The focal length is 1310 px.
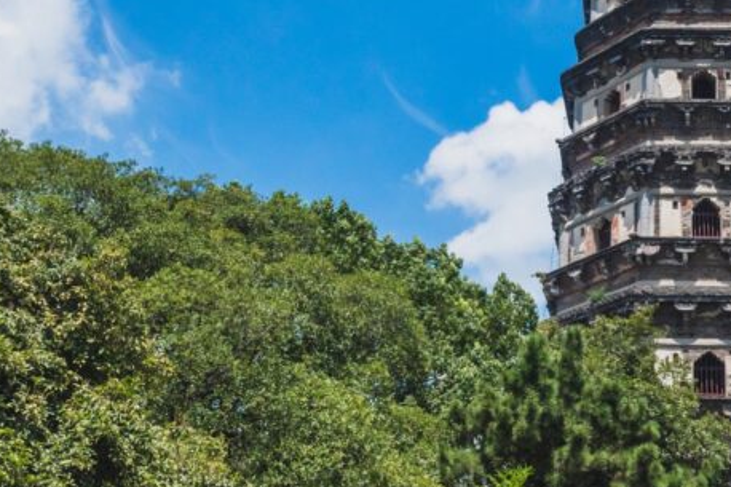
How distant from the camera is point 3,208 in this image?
79.0 feet

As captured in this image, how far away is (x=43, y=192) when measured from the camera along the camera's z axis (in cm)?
3404

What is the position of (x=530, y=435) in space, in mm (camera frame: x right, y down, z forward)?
(2628, 3017, 21080)

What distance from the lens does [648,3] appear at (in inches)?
1471

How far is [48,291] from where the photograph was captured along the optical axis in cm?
2180

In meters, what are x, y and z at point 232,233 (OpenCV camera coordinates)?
(-3.56, -0.28, 35.59)

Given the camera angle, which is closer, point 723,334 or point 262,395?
point 262,395

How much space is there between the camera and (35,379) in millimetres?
20061

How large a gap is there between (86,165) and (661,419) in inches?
654

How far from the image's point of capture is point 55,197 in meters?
32.7

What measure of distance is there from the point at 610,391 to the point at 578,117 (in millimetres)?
17788

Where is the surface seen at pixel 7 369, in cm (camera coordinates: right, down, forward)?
(-506, 176, 1907)

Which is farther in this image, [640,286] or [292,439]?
[640,286]

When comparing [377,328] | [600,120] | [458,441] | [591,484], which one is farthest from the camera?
[600,120]

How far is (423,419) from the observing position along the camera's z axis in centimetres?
2710

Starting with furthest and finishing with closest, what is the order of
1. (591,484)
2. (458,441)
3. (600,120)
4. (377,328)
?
(600,120), (377,328), (458,441), (591,484)

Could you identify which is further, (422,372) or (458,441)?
(422,372)

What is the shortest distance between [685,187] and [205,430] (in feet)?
51.0

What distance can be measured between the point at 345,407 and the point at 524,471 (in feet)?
15.1

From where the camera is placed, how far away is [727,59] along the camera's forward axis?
1423 inches

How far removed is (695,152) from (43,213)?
16.7 m

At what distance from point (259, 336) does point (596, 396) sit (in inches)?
350

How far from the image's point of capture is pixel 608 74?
37.5 metres
